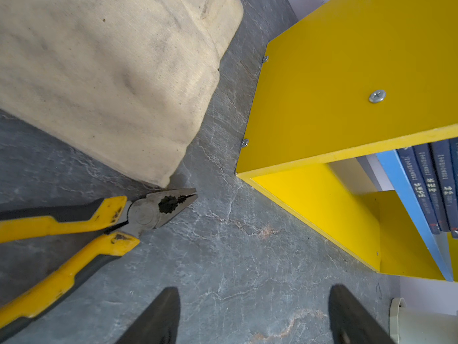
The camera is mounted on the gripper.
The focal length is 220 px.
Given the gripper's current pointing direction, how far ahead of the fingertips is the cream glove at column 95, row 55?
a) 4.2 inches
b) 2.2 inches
a

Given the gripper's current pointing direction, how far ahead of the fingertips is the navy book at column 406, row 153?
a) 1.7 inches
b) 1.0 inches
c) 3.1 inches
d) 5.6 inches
c

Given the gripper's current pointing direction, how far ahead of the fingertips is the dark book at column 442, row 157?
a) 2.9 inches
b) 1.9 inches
a

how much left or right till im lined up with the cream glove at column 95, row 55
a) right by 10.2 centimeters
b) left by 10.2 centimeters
b

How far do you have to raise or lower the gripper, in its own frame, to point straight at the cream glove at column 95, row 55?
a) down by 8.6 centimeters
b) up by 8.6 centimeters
b

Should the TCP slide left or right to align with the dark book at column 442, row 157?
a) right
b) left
a

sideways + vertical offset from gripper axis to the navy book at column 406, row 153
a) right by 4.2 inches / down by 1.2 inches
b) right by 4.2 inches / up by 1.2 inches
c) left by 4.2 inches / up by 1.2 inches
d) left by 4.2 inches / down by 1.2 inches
b

